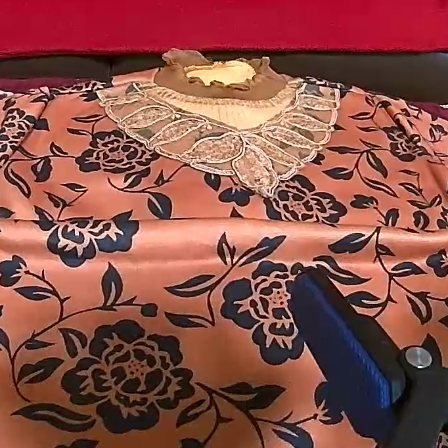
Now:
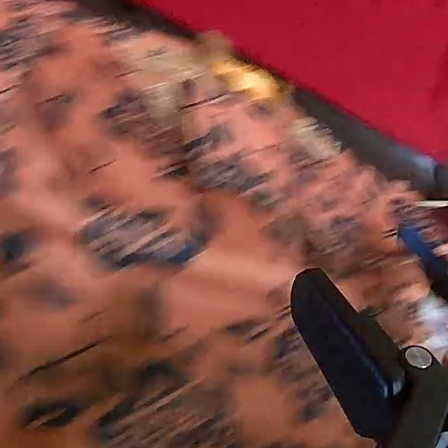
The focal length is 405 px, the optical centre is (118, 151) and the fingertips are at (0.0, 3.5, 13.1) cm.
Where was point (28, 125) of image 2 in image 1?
[15, 186]
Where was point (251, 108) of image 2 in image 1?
[233, 96]
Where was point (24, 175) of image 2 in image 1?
[12, 219]
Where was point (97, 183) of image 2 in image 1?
[72, 209]
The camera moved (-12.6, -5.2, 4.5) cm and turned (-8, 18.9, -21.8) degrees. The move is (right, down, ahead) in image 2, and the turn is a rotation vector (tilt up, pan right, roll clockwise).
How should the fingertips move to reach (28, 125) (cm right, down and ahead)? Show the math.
In image 1: (15, 186)
Lens distortion: small
Corrected for the turn = (15, 186) rotated by (8, -18.9, 21.8) degrees = (-140, 56)
Shift in x = -140 - 28 = -168 px
Pixels from centre = -140 - 118 = -258 px
Depth = (focal length × move right - pixels from centre × move ahead) / shift = (405 × (-12.6) - (-258) × 4.5) / (-168) = (-5103 - (-1161)) / (-168) = -3942 / (-168) = 23.5 cm
Right of the camera = (x - centre x) × depth / focal length = (28 - 118) × 23.5 / 405 = -5.2 cm
Down from the camera = (y - centre y) × depth / focal length = (125 - 151) × 23.5 / 405 = -1.5 cm
Offset = (right, down, depth) - fingertips = (-5.2, -1.5, 23.5) - (0.0, 3.5, 13.1) = (-5.2, -5.0, 10.4) cm
Between the fingers? no
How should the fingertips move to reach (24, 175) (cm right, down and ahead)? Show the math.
In image 1: (12, 219)
Lens distortion: small
Corrected for the turn = (12, 219) rotated by (8, -18.9, 21.8) degrees = (-157, 90)
Shift in x = -157 - 24 = -181 px
Pixels from centre = -157 - 118 = -275 px
Depth = (focal length × move right - pixels from centre × move ahead) / shift = (405 × (-12.6) - (-275) × 4.5) / (-181) = (-5103 - (-1237.5)) / (-181) = -3865.5 / (-181) = 21.4 cm
Right of the camera ≈ -5.1 cm
Down from the camera ≈ 1.3 cm
Offset = (right, down, depth) - fingertips = (-5.1, 1.3, 21.4) - (0.0, 3.5, 13.1) = (-5.1, -2.2, 8.3) cm
Between the fingers? no
